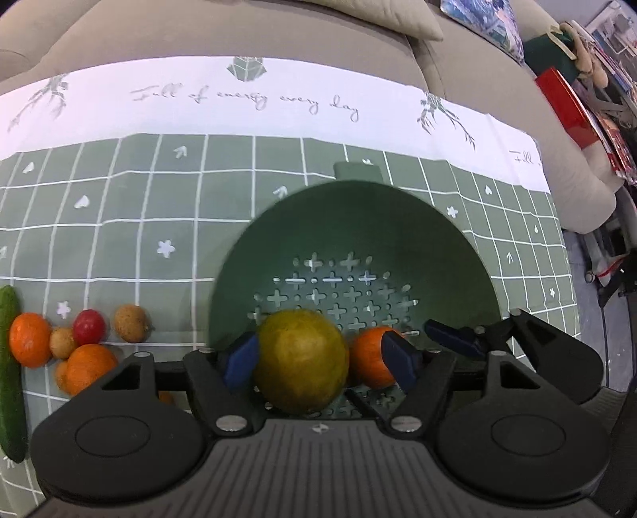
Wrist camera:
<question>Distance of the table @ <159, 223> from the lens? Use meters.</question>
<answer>0.216</answer>
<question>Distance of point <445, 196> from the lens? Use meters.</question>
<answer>0.311</answer>
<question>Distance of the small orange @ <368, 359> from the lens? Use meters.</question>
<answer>0.197</answer>
